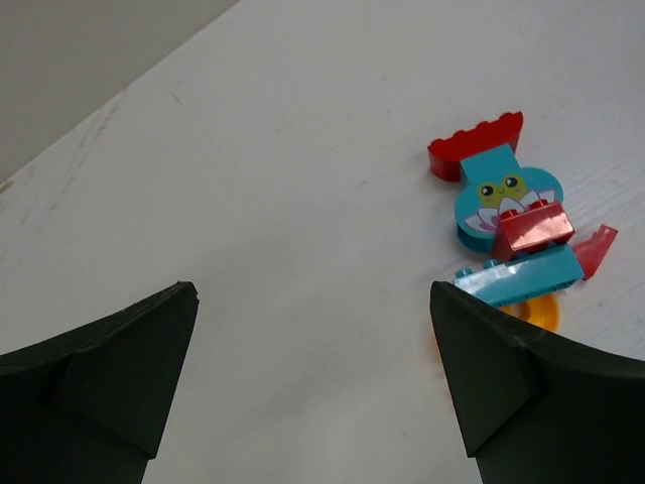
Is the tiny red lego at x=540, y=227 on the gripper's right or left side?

right

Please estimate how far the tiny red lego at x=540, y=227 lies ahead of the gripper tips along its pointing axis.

2.1 inches

